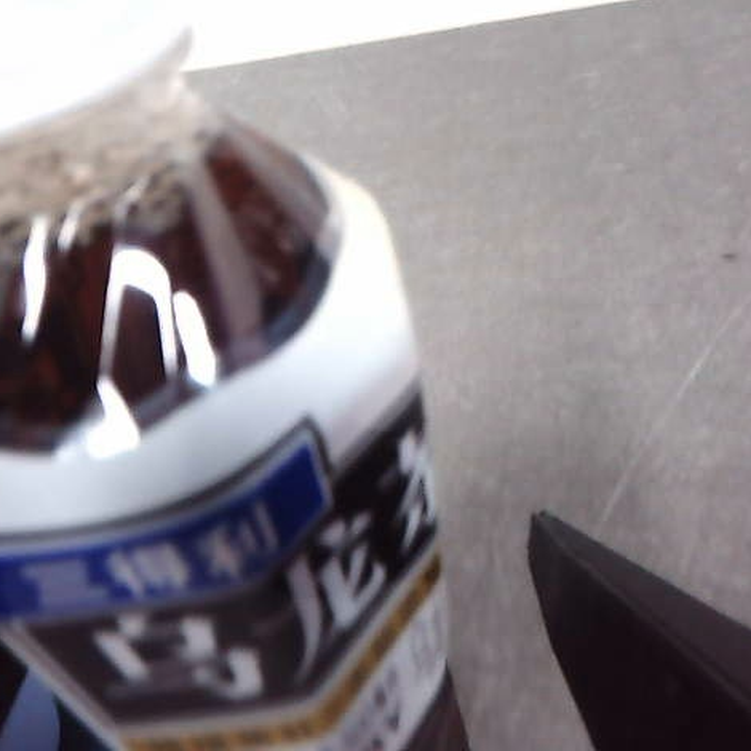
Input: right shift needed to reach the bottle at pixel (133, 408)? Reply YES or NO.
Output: NO
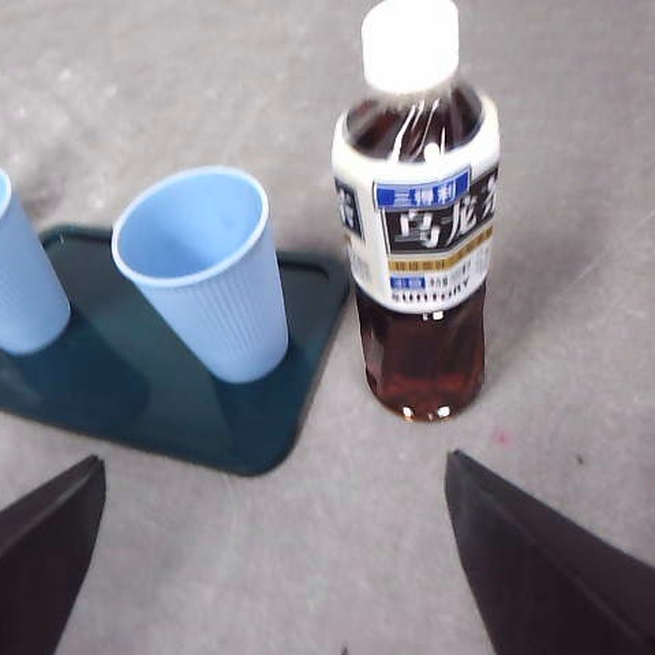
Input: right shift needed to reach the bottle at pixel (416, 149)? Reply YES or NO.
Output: YES
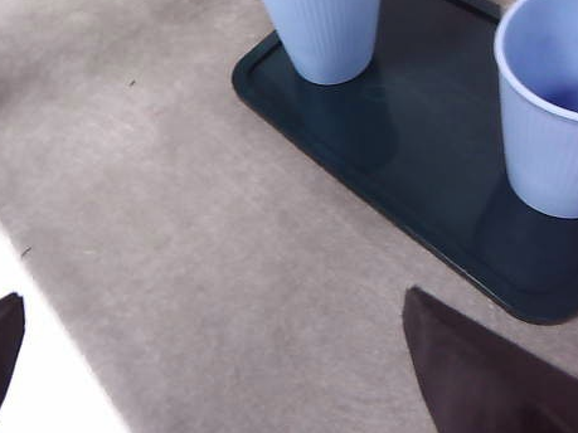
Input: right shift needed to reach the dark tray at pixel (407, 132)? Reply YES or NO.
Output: YES
